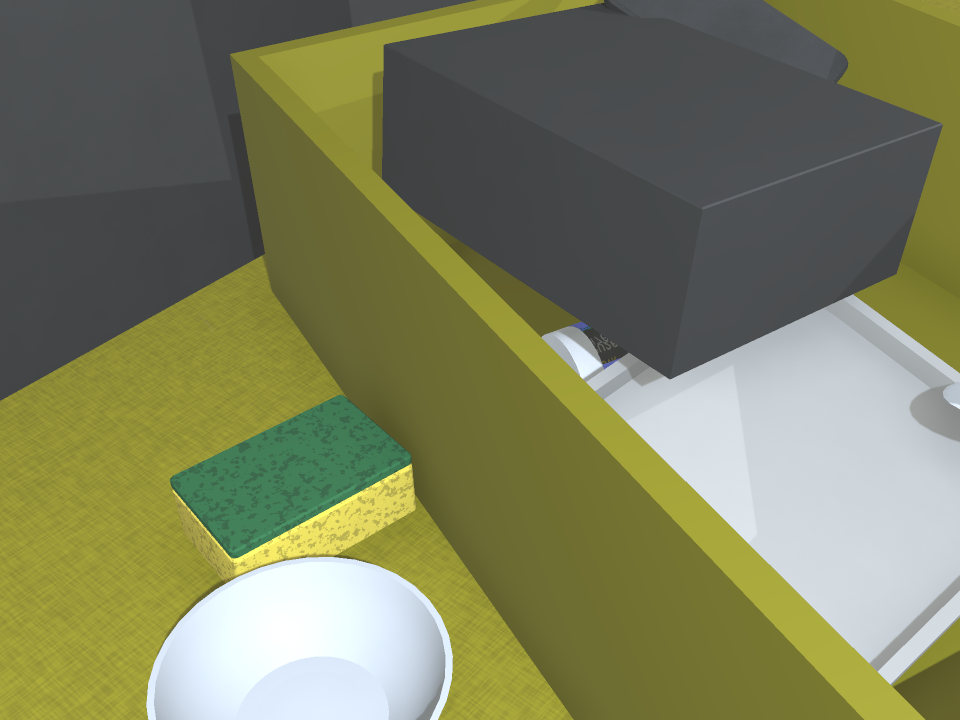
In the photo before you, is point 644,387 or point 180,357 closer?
point 644,387

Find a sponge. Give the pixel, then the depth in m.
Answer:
(295, 490), 0.550 m

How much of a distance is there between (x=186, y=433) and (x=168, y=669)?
201 millimetres

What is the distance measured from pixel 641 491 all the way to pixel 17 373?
2.100 feet

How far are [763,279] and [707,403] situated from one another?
0.079 meters

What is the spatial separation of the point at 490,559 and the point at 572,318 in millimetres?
243

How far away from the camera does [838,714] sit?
296 millimetres

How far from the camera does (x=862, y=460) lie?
1.826 feet

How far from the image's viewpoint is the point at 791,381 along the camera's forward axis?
58.6 centimetres

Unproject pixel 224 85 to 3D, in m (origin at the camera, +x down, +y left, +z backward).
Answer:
(-0.223, 0.208, -0.902)

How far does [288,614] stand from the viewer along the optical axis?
51.5cm

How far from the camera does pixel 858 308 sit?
600mm

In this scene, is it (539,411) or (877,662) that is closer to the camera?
(539,411)

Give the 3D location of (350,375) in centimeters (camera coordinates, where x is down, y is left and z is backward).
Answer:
(0.9, 7.5, -64.7)

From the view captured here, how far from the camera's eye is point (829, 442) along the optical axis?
1.846 feet

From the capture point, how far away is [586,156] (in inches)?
20.29

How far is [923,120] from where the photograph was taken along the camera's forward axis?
57.0cm

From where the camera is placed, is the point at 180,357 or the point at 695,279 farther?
the point at 180,357
